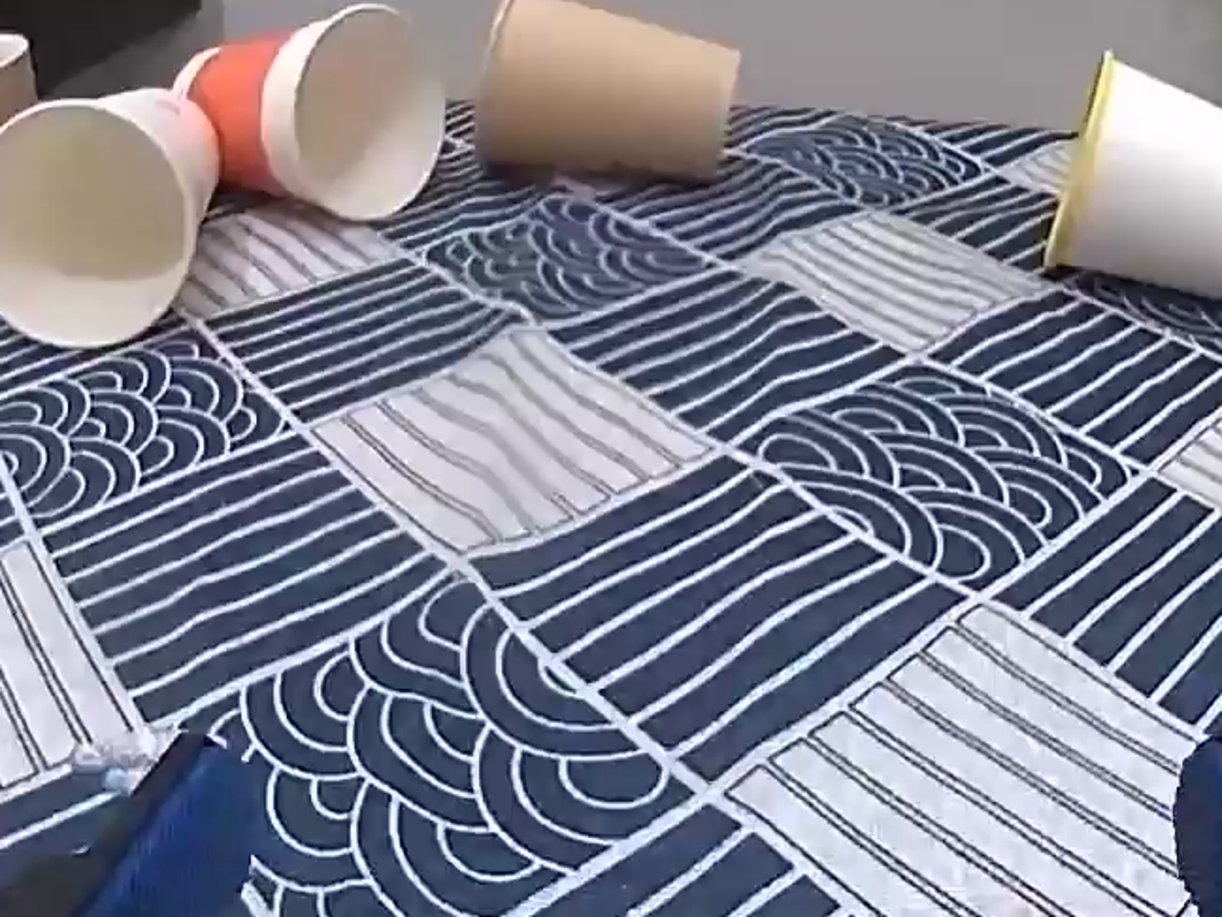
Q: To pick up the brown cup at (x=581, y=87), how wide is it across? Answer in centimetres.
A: about 5.7 centimetres
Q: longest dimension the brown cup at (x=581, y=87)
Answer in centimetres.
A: about 8.9 centimetres
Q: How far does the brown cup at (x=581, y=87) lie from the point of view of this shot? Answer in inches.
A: about 15.6 inches
